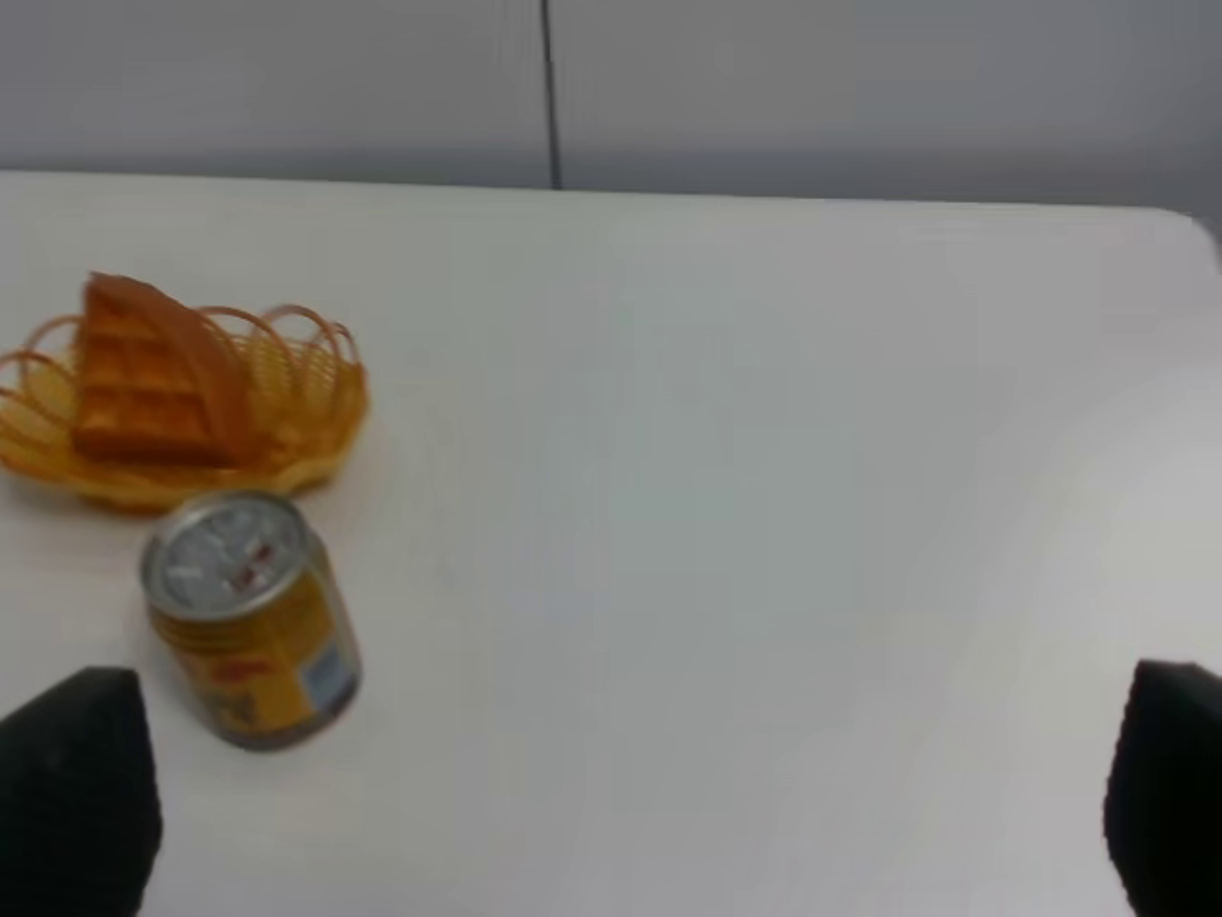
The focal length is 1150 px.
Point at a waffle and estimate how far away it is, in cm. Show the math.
Location: (151, 373)
Edges: (163, 293), (163, 465)
Apparent span = 465 - 293 = 172 px
Actual span ≈ 7.8 cm
Depth = focal length * actual span / apparent span = 1150 * 7.8 / 172 = 52.2 cm
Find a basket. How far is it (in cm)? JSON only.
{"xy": [316, 392], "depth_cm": 55.1}
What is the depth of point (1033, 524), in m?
0.510
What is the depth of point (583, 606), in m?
0.489
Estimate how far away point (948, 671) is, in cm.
46.1
